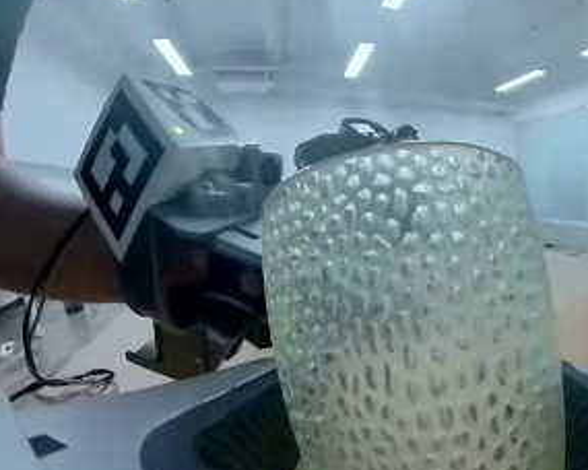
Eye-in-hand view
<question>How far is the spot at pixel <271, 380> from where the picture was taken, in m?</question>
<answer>0.08 metres</answer>
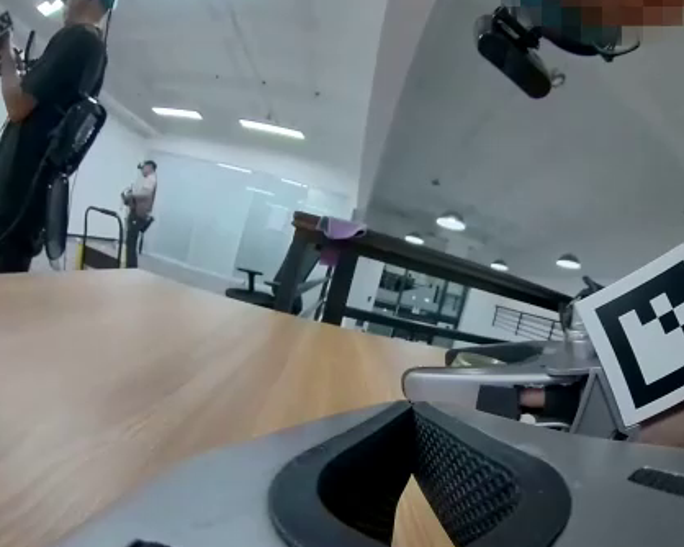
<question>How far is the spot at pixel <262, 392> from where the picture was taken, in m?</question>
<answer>0.25 metres</answer>
